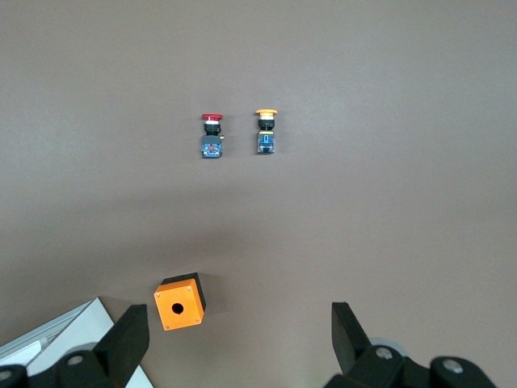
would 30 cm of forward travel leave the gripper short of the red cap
Yes.
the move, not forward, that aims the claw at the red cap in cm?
7.6 cm to the left / 15.2 cm up.
